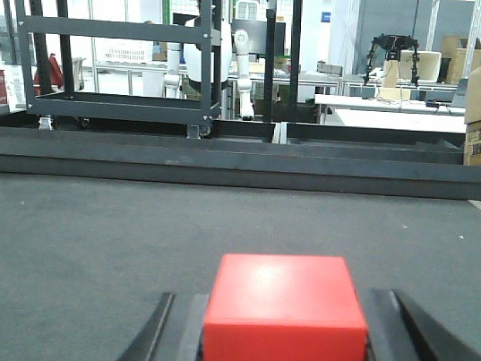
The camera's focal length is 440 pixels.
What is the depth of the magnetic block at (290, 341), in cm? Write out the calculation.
Physical span: about 3.2 cm
Edge pixels: (202, 341), (366, 341)
Span in the image = 366 - 202 = 164 px
Depth = focal length * physical span / span in the image = 440 * 3.2 / 164 = 8.6 cm
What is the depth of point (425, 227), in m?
0.83
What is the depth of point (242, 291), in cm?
9.7
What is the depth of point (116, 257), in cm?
65.2
